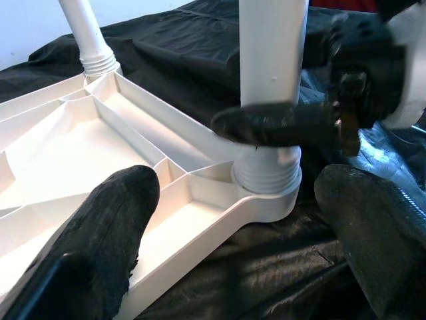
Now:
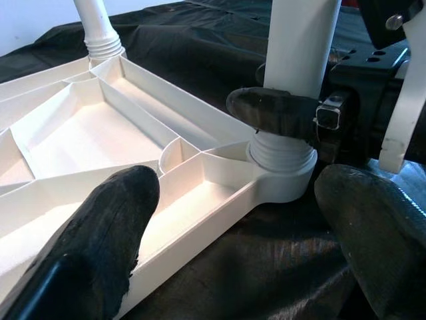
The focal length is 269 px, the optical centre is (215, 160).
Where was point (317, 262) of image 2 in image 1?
[302, 279]
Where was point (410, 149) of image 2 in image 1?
moved
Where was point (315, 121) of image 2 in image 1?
moved
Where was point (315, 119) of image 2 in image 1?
moved
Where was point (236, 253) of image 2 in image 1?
[224, 271]
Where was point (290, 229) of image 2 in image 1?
[276, 246]
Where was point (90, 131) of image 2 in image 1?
[84, 150]
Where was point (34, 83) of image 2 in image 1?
[30, 102]
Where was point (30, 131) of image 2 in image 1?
[25, 151]
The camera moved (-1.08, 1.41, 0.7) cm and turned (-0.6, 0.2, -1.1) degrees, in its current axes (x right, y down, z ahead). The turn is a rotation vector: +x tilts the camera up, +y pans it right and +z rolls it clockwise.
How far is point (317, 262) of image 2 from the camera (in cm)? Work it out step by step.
In image 1: (302, 279)
Lens distortion: small
Corrected for the turn = (302, 279) rotated by (0.6, -0.2, 1.1) degrees = (298, 277)
Shift in x = 298 - 317 = -19 px
Pixels from centre = 298 - 215 = 83 px
Depth = (focal length * move right - pixels from centre * move ahead) / shift = (269 * (-1.08) - 83 * 0.7) / (-19) = (-290.52 - 58.1) / (-19) = -348.62 / (-19) = 18.3 cm
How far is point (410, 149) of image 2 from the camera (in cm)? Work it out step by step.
In image 1: it moved, so can't triangulate
Estimated depth: about 12.5 cm
